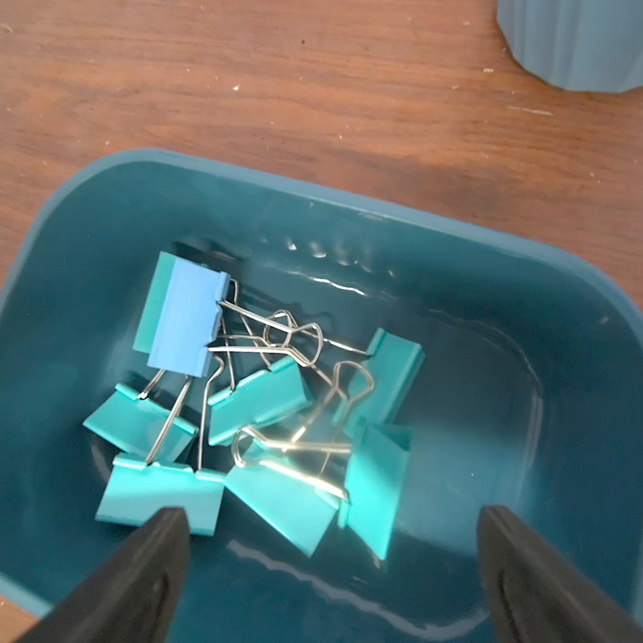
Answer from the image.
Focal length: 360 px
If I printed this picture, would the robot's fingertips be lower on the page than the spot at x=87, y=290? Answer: yes
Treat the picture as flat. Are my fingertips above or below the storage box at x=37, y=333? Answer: below
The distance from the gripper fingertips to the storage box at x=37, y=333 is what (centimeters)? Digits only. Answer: 15.9
